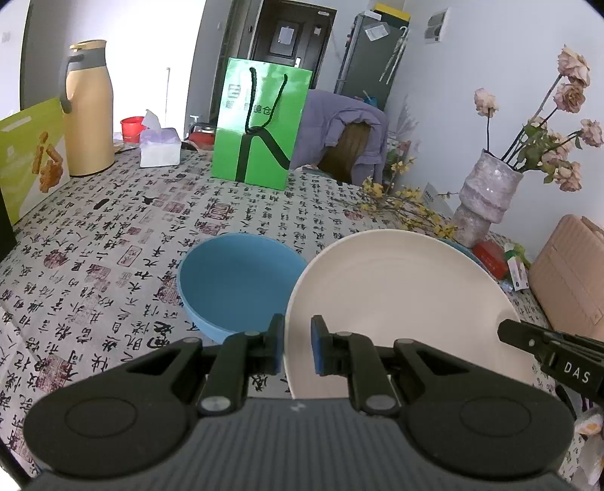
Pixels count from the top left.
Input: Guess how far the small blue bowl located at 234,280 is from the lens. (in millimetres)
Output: 368 mm
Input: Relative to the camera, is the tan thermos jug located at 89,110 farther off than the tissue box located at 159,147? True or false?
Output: false
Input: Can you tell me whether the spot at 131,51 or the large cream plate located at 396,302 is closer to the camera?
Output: the large cream plate located at 396,302
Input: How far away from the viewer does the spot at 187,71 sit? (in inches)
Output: 89.4 in
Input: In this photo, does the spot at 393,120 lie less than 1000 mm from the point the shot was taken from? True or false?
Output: false
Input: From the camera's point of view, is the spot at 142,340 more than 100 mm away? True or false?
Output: true
